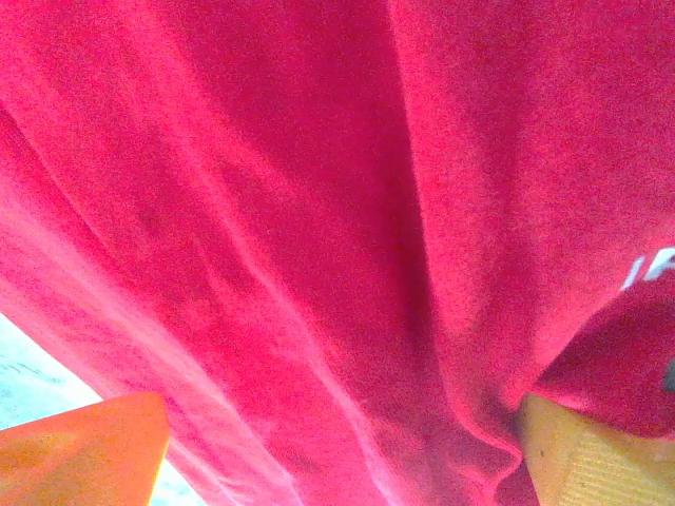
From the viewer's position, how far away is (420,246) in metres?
0.085

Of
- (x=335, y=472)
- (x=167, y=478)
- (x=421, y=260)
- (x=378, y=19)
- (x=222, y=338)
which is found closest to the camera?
(x=378, y=19)

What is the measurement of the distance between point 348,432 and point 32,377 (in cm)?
18.9

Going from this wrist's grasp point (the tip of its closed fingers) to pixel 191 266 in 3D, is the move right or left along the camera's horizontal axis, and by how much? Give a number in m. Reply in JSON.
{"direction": "left", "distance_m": 0.040}

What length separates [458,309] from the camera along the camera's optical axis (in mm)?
85

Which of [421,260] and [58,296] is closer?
[421,260]

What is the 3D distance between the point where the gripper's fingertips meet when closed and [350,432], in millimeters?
39

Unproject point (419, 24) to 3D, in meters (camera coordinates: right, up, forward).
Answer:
(0.012, 0.035, 0.062)

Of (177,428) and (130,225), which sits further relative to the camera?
(177,428)

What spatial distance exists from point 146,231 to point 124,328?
49 millimetres

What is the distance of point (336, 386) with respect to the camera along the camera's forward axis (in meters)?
0.108

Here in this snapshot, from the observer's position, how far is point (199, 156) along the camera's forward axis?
0.086 metres

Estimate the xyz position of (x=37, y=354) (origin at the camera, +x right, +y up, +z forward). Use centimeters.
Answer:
(-14.3, -4.8, 19.4)

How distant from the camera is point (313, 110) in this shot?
77mm

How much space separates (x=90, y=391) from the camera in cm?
19.8

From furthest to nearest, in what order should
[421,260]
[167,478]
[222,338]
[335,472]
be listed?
1. [167,478]
2. [335,472]
3. [222,338]
4. [421,260]

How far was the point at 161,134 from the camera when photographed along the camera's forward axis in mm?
88

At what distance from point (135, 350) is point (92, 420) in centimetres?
7.1

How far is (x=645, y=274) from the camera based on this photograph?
0.249 ft

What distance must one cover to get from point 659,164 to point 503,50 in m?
0.032

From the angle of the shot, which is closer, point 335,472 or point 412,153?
point 412,153

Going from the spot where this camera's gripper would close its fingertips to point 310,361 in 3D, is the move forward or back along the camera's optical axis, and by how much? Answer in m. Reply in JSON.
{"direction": "forward", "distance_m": 0.020}

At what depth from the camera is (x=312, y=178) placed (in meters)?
0.084

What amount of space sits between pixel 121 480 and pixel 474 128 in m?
0.090

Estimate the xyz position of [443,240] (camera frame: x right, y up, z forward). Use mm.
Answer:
(20, 2, 78)

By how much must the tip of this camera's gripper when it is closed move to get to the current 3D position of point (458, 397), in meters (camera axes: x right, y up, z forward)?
(0.027, 0.002, 0.002)

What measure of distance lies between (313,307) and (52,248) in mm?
81
